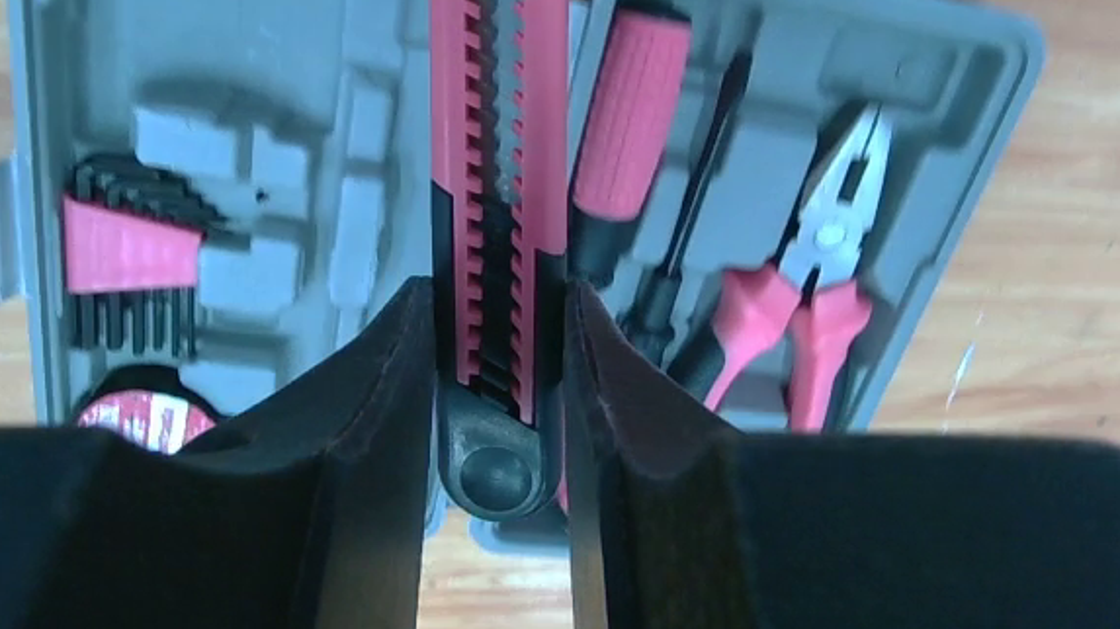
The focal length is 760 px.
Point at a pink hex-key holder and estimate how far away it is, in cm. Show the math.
Location: (122, 239)
Opposite edges: (65, 244), (200, 244)
Span in the image = 200 − 65 = 135 px
True span ≈ 3.4 cm
Distance from the camera = focal length × true span / span in the image = 760 × 3.4 / 135 = 19.1 cm
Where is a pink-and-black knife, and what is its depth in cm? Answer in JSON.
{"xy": [499, 34], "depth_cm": 12.8}
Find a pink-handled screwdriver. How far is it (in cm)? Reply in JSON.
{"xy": [624, 122], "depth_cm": 19.3}
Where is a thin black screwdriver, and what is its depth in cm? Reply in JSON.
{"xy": [698, 200], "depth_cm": 20.9}
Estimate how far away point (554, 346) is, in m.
0.139
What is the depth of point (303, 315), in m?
0.228
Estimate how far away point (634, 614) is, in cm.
6.1
